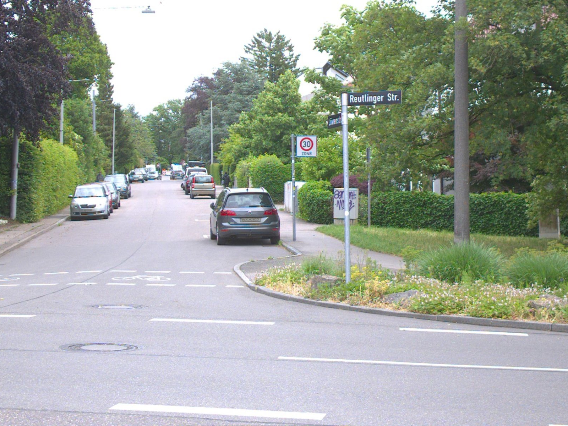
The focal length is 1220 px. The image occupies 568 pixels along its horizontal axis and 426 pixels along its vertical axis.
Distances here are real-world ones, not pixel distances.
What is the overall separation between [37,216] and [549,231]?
20.4 m

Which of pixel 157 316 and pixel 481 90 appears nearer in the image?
pixel 157 316

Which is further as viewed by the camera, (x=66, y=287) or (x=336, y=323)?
(x=66, y=287)

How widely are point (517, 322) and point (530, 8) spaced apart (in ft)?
41.4

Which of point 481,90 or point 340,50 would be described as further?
point 340,50

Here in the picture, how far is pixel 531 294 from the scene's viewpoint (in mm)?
15904

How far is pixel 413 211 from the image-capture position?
43.2 meters

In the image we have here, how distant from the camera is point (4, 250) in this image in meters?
33.1

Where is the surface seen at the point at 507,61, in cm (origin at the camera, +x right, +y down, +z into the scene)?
(506, -340, 2766)

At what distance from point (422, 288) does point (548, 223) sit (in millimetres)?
25740

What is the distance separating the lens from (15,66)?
41.9m

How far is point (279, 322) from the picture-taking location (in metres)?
14.9

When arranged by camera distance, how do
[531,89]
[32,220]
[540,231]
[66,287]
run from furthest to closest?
1. [32,220]
2. [540,231]
3. [531,89]
4. [66,287]

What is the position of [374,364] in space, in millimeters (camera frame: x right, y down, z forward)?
(843, 1396, 11325)

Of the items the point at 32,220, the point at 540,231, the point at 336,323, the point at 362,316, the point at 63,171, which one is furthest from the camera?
the point at 63,171

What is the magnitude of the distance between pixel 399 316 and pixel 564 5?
52.4ft

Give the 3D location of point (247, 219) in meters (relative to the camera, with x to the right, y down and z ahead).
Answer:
(-0.98, 0.19, 33.15)

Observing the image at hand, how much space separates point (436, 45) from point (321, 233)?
767cm

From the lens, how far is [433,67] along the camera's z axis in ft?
98.9

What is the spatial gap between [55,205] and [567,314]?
41.2 metres

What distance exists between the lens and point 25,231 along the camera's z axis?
41.7 metres

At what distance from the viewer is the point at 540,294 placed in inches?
617

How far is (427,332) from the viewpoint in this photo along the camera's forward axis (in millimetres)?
14288
